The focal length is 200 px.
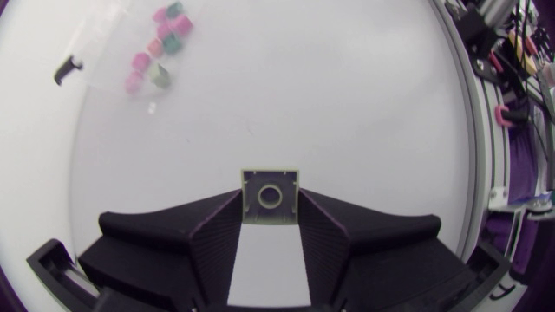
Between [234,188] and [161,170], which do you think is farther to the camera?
[161,170]

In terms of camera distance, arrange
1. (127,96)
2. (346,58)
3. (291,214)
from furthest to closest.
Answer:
(127,96) > (346,58) > (291,214)

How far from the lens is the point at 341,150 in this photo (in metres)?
0.213

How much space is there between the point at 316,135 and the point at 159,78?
282mm

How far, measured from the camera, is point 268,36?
0.877ft

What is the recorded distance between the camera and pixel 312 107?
23.1 centimetres

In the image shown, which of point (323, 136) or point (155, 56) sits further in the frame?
point (155, 56)

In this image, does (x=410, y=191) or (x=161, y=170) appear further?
(x=161, y=170)

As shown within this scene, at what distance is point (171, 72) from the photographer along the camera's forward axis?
299mm

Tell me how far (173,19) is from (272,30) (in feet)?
0.837

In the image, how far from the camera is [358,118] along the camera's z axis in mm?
215

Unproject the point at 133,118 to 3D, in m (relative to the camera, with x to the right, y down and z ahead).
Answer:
(-0.255, -0.043, 0.303)

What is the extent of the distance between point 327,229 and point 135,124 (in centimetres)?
36.0

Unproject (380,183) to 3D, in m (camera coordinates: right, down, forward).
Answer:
(0.126, 0.048, 0.195)

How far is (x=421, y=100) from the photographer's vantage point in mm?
198

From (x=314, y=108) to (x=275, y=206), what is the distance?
15.6 centimetres

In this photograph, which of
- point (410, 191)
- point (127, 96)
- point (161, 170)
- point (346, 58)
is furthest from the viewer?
point (127, 96)

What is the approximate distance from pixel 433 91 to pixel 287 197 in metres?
0.256

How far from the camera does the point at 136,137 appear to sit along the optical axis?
0.953ft

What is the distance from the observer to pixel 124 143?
29.7cm

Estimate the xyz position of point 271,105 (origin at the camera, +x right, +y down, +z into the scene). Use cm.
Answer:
(0.3, -4.5, 24.3)

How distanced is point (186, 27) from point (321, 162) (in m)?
0.352

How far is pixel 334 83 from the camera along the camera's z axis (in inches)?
9.06
